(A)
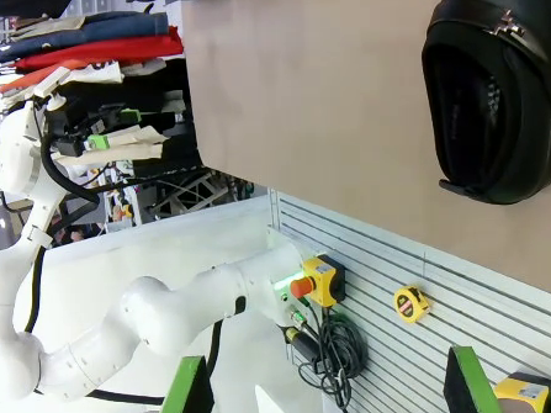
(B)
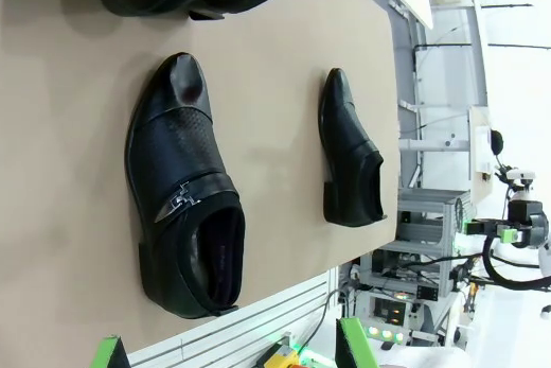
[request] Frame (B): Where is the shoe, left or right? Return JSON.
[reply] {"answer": "left"}
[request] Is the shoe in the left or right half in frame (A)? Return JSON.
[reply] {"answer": "right"}
